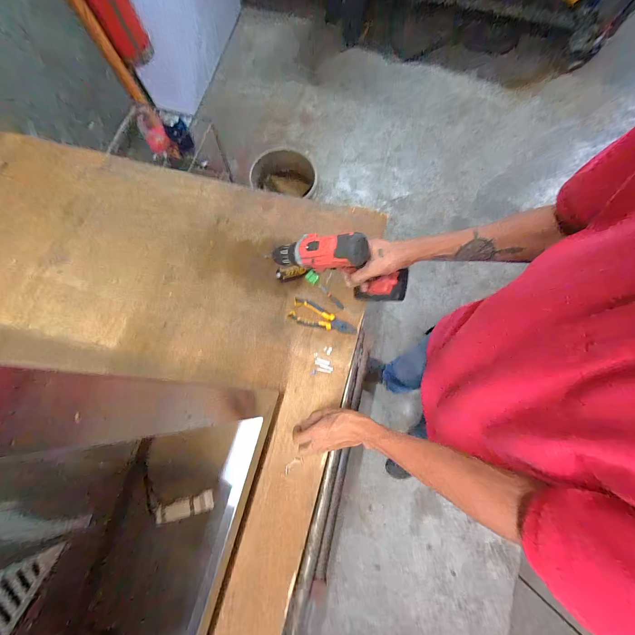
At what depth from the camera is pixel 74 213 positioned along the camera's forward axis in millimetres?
720

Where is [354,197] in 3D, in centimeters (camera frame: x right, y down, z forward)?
(21.3, -69.3, 158.6)

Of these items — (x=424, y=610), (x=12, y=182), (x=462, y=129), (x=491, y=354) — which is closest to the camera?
(x=491, y=354)

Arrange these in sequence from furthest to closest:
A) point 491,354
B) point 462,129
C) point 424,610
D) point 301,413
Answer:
1. point 462,129
2. point 424,610
3. point 301,413
4. point 491,354

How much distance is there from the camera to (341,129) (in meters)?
1.770

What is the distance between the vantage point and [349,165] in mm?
1666

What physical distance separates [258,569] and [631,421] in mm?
672

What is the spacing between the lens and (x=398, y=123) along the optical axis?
171.4cm

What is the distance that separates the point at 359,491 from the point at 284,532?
2.479ft

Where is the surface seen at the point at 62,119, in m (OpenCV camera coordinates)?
(-0.847, -0.659, 0.914)

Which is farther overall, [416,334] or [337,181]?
[337,181]

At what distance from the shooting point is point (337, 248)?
1.323ft

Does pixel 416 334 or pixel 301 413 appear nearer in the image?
pixel 301 413

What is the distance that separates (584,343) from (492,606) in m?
1.533

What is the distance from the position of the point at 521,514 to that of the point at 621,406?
0.491 ft

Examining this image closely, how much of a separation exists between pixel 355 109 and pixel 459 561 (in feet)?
8.048

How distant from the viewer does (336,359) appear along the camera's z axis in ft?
2.080

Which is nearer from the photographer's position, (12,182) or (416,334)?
(12,182)

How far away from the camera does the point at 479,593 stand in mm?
1125

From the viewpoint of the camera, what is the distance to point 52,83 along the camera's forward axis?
0.848m

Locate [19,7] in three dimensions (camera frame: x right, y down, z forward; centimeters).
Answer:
(-78.9, -82.2, 72.9)

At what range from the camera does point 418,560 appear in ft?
3.849

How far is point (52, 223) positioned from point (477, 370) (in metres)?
1.014
